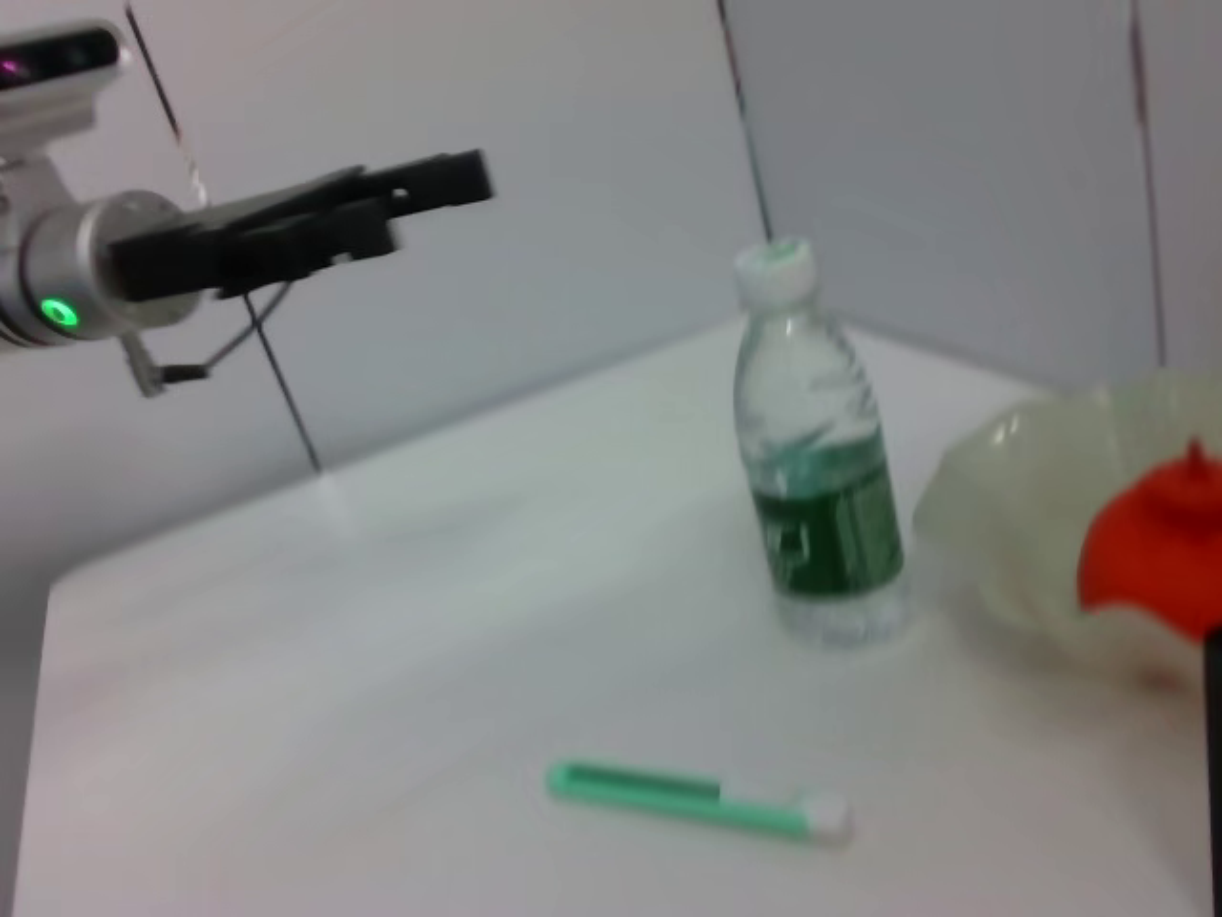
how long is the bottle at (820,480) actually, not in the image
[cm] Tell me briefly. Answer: At its longest, the bottle at (820,480) measures roughly 18 centimeters.
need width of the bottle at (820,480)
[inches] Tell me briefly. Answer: The true width of the bottle at (820,480) is 2 inches.
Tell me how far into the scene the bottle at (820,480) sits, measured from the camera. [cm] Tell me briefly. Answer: Seen from the camera, the bottle at (820,480) lies at a depth of 47 centimeters.
